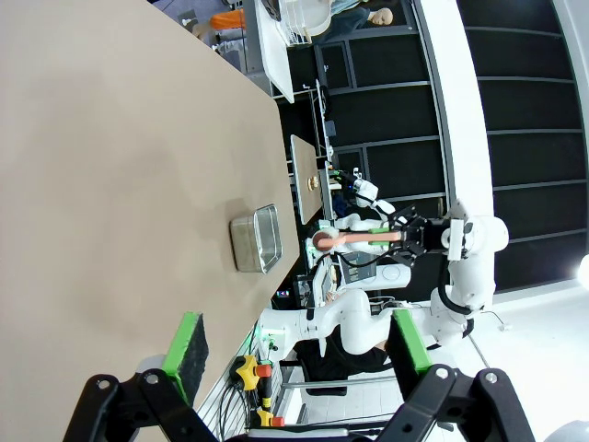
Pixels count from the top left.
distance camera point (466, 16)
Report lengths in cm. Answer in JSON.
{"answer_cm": 318.3}
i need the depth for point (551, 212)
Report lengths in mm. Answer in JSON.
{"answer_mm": 3382}
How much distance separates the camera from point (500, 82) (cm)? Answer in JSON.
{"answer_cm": 325.6}
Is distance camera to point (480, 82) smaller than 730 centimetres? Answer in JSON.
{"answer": true}
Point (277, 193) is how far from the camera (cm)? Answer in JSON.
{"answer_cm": 102.9}
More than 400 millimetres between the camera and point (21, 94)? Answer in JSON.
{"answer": false}
